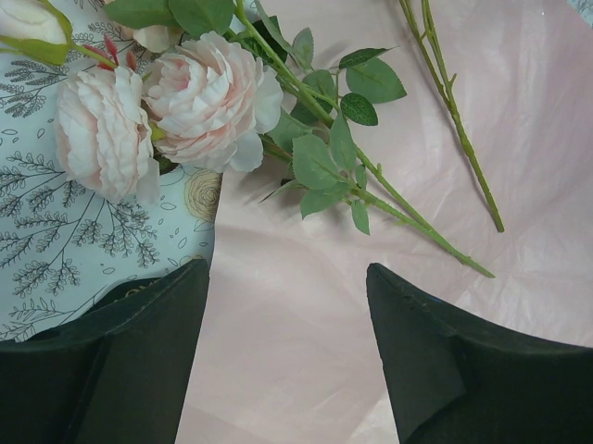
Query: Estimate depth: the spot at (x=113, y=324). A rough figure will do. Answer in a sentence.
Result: It's 0.08 metres away.
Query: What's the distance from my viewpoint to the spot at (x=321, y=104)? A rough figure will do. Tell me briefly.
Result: 0.26 metres or so.
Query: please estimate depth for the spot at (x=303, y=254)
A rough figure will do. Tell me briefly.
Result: Estimated at 0.30 metres.
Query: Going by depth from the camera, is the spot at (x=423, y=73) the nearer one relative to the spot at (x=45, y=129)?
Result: no
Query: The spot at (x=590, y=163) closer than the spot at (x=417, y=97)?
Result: no
